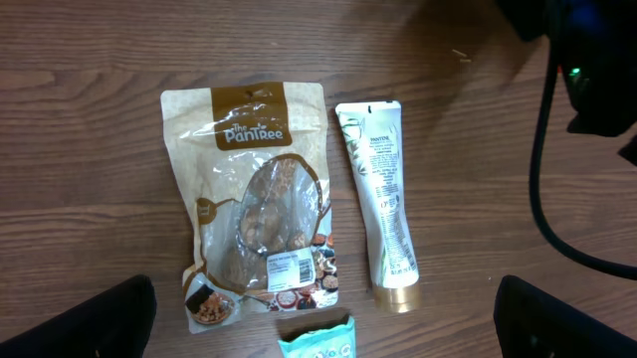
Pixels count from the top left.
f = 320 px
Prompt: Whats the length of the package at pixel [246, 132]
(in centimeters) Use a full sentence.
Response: End to end, the package at pixel [246, 132] spans about 21.7 centimeters.

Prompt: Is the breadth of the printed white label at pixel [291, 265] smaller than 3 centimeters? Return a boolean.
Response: false

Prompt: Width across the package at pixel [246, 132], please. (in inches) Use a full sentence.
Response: The physical width of the package at pixel [246, 132] comes out to 5.2 inches.

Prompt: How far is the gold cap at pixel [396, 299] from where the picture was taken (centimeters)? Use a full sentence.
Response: Along the camera's viewing axis, the gold cap at pixel [396, 299] is 31.1 centimeters out.

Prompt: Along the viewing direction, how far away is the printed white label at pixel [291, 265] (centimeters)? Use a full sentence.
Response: The printed white label at pixel [291, 265] sits 31.5 centimeters from the camera.

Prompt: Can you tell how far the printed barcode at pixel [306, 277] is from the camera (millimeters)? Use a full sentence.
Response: The depth of the printed barcode at pixel [306, 277] is 321 millimeters.

